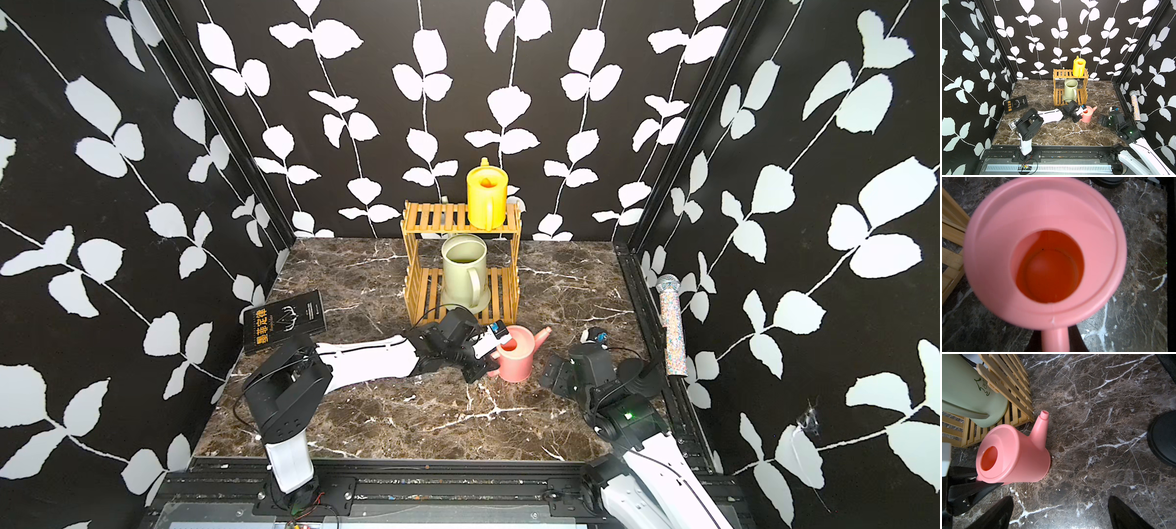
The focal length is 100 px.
- Seen from the camera, which is farther off, the pink watering can at column 1017, row 454 or the surface at column 1123, row 391?
- The surface at column 1123, row 391.
- Distance of the surface at column 1002, row 462 from the lens? No need to be exact.
- Approx. 15 cm.
- Between the surface at column 1116, row 409 and the surface at column 1028, row 478, which is further from where the shot was taken?
- The surface at column 1116, row 409.
- The pale green can at column 954, row 387 is how far from the camera? No need to be exact.
- Approx. 22 cm.
- Please compute the straight-line distance between the pale green can at column 954, row 387 and the pink watering can at column 1017, row 454. No need to be exact.
- Approx. 22 cm.
